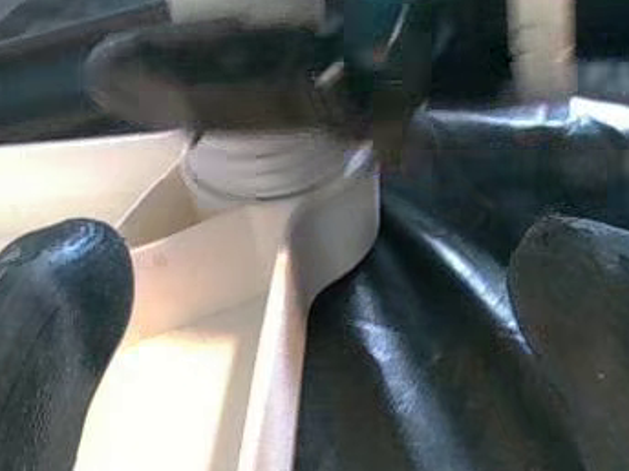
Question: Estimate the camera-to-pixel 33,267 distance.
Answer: 0.080 metres

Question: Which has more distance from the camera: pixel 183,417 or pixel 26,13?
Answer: pixel 26,13

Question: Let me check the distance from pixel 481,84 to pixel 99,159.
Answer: 0.116 metres

